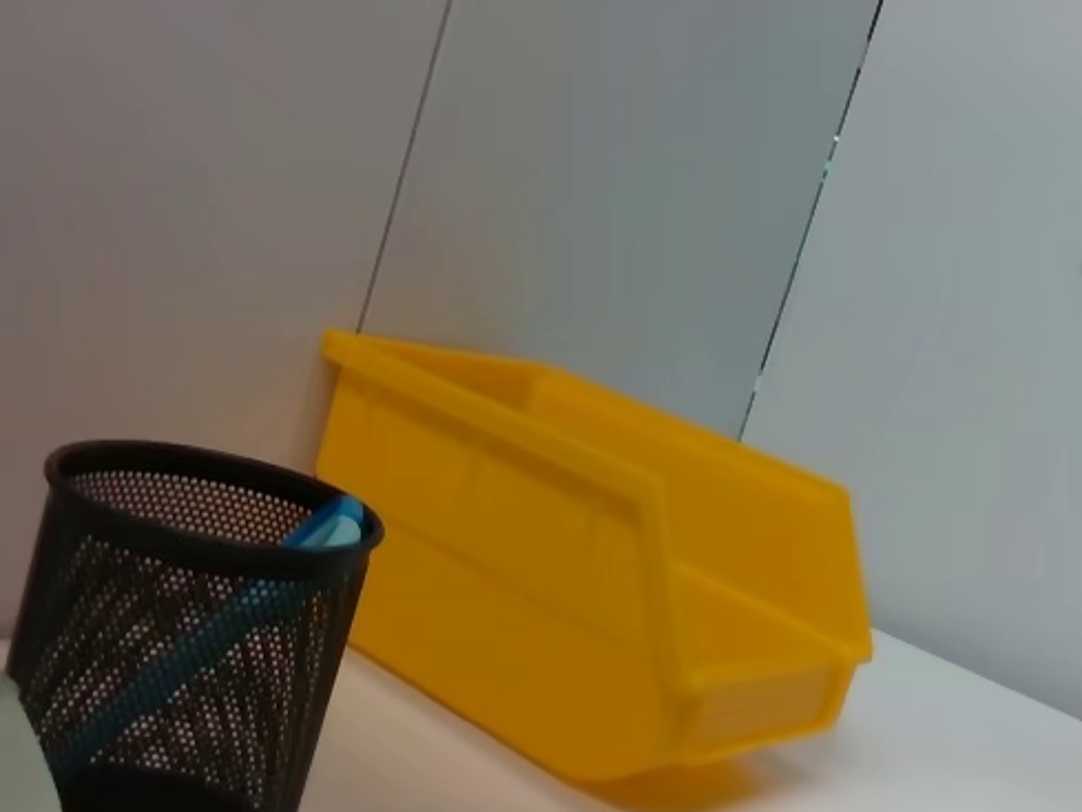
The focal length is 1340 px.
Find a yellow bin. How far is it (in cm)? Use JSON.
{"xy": [598, 591], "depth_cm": 46.9}
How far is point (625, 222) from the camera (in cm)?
71.1
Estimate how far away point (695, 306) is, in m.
0.80
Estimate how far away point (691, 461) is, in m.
0.60
